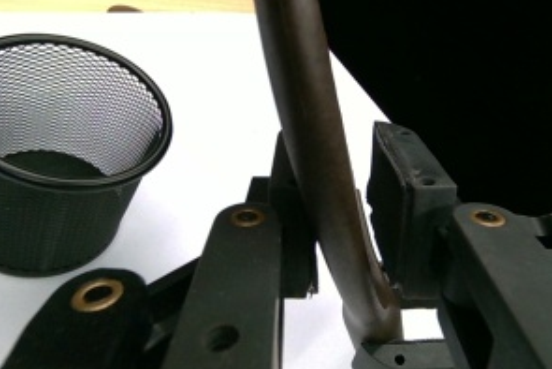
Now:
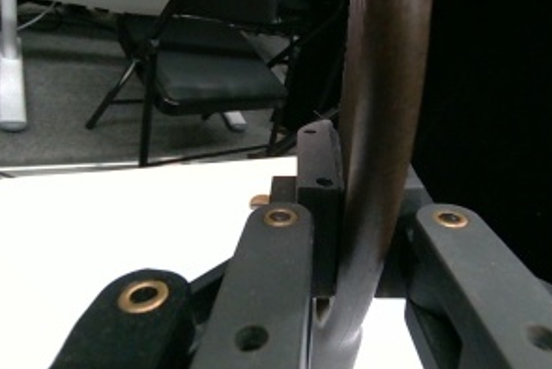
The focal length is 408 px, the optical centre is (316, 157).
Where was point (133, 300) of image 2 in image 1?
on the gripper
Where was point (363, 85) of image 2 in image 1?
on the gripper
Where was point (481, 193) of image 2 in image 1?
[371, 59]
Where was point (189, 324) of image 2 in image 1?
on the gripper
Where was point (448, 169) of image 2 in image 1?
[341, 35]
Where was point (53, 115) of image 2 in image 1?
out of view
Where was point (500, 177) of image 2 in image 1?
[389, 42]
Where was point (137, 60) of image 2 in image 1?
out of view
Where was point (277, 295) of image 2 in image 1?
on the gripper
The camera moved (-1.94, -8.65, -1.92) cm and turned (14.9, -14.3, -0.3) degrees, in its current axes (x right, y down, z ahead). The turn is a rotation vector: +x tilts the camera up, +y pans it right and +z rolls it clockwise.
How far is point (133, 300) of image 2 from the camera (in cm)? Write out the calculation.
Match in image 1: it moves with the camera, so can't triangulate
Depth by eye ≈ 6.1 cm
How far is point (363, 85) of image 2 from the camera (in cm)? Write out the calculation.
Match in image 1: it moves with the camera, so can't triangulate
Depth by eye ≈ 6.3 cm
